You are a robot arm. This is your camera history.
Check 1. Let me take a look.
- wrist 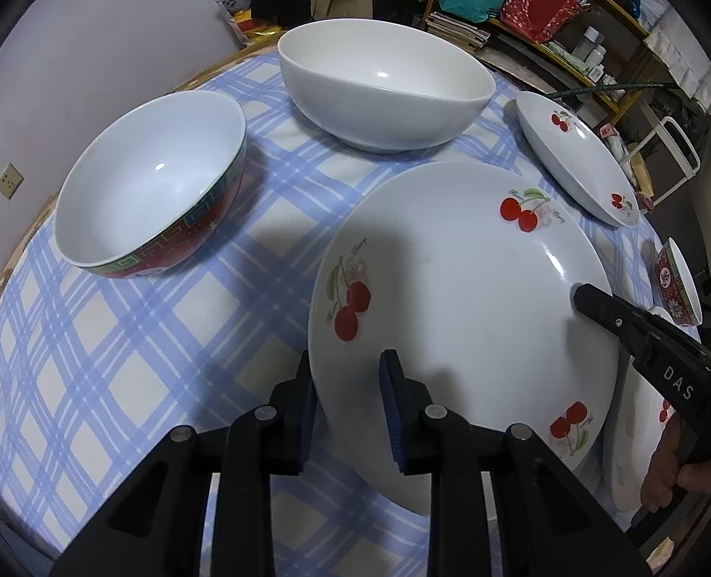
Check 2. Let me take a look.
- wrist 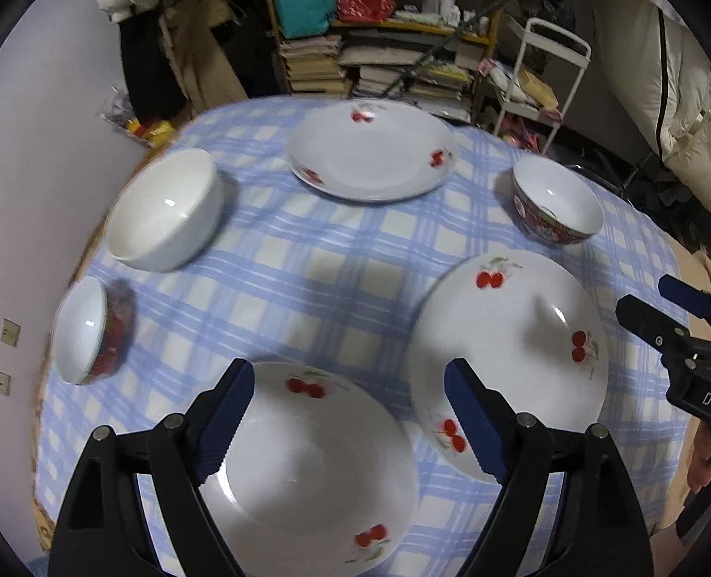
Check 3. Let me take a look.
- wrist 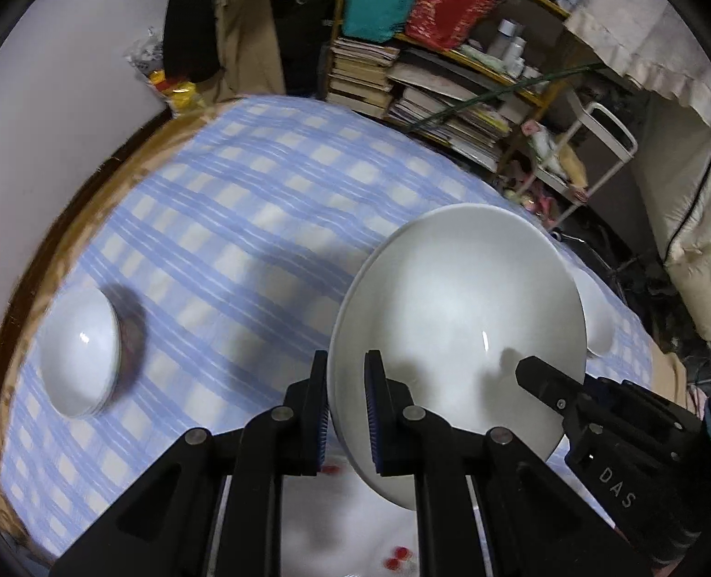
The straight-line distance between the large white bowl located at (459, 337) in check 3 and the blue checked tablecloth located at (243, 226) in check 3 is 21 cm.
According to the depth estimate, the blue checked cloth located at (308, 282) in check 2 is 23 cm from the camera.
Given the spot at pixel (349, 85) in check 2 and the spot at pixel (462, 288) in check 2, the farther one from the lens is the spot at pixel (349, 85) in check 2.
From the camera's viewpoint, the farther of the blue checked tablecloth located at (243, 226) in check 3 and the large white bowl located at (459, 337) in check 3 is the blue checked tablecloth.
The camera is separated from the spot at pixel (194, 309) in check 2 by 22 cm.
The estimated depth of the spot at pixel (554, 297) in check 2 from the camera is 21 cm.
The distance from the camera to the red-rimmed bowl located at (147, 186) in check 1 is 13 cm.
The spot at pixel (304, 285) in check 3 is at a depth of 23 cm.
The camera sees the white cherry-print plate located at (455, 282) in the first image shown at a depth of 15 cm.
